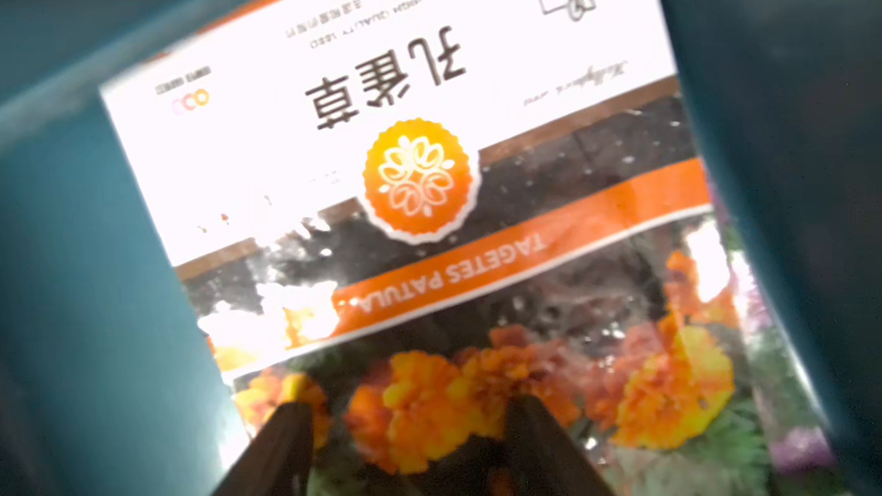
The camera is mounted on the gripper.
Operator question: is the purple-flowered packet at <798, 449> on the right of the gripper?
Yes.

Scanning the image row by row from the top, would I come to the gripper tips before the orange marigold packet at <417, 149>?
No.

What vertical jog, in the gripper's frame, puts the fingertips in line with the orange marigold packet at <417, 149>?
Up 5.5 cm.

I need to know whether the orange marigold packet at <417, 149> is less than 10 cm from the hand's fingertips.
Yes.

